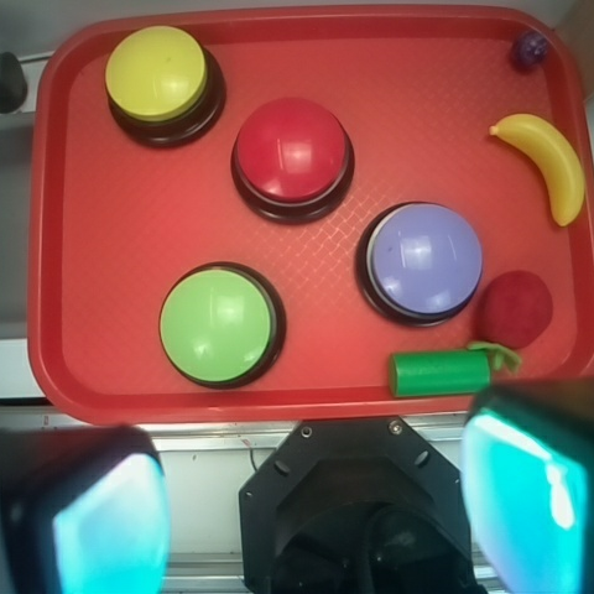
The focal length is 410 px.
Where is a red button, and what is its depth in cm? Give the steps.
Location: (293, 151)
Edge pixels: (292, 98), (292, 204)
Span in the image = 204 − 98 = 106 px
Real span ≈ 8.3 cm
Distance = focal length × real span ÷ span in the image = 410 × 8.3 ÷ 106 = 32.1 cm
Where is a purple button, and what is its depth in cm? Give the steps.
Location: (426, 260)
Edge pixels: (424, 203), (424, 323)
Span in the image = 323 − 203 = 120 px
Real span ≈ 9.1 cm
Distance = focal length × real span ÷ span in the image = 410 × 9.1 ÷ 120 = 31.1 cm
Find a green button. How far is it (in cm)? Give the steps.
Location: (217, 326)
Edge pixels: (170, 293), (260, 358)
Span in the image = √((260 − 170)² + (358 − 293)²) = 111 px
Real span ≈ 7.9 cm
Distance = focal length × real span ÷ span in the image = 410 × 7.9 ÷ 111 = 29.2 cm
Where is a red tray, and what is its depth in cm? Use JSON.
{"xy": [93, 359], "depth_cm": 33.0}
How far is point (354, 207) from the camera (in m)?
0.342
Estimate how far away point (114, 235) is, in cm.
33.8
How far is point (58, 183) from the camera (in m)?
0.337
